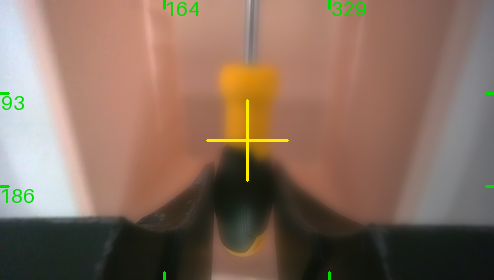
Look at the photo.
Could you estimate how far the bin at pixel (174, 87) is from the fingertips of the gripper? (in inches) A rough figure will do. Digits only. 6
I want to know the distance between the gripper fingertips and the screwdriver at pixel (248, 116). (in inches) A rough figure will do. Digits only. 2
